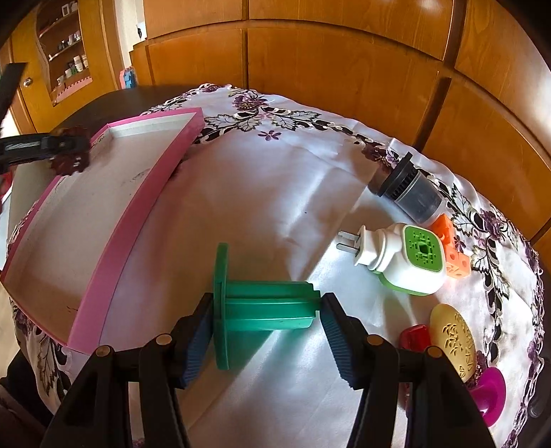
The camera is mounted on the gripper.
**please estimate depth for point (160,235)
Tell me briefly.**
Maybe 0.165 m.

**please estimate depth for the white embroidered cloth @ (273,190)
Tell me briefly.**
Maybe 0.206 m.

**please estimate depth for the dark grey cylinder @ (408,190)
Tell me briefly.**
Maybe 0.169 m.

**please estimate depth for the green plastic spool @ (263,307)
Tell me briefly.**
Maybe 0.107 m.

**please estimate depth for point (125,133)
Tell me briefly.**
Maybe 0.276 m.

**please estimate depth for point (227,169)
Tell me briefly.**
Maybe 0.219 m.

